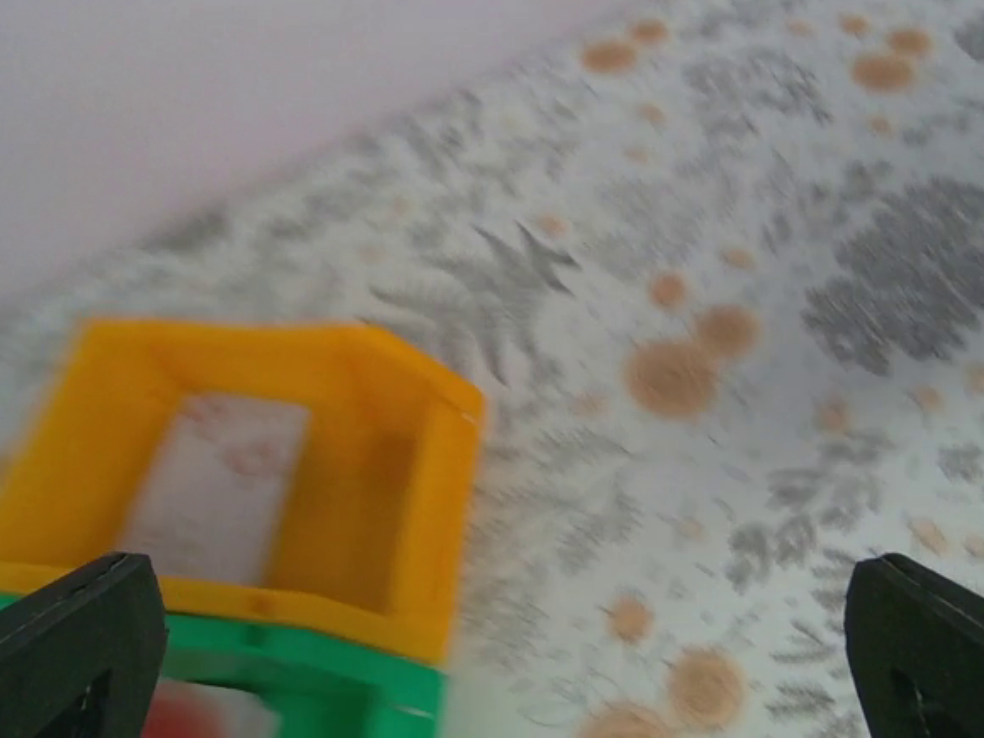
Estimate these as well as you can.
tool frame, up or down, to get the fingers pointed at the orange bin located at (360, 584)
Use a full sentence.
In the gripper's frame, the vertical direction toward the orange bin located at (360, 584) is down.
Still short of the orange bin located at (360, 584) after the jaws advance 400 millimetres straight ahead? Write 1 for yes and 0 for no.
0
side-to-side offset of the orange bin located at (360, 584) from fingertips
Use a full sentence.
The off-center distance of the orange bin located at (360, 584) from the gripper centerline is 2.5 inches left.
